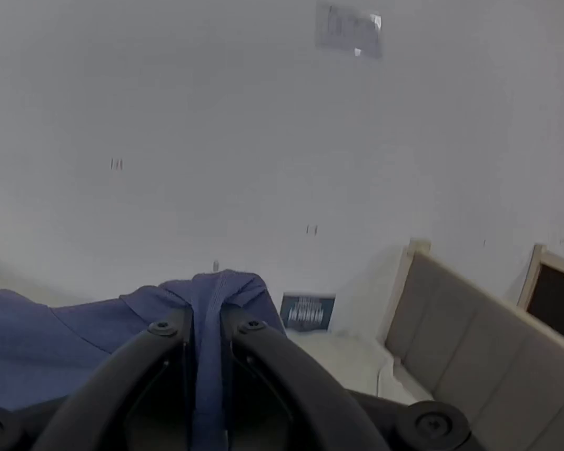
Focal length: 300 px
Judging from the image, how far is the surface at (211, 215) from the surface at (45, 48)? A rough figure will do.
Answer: 80 cm.
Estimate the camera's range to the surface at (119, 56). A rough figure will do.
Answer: 70 cm.
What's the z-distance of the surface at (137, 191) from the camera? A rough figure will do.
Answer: 80 cm.
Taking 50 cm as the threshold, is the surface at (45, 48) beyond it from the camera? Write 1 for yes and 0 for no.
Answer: 1
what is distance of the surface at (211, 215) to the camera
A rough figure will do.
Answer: 86 cm.
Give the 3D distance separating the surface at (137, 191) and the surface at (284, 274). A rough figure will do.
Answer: 52 cm.
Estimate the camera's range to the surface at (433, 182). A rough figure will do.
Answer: 94 cm.
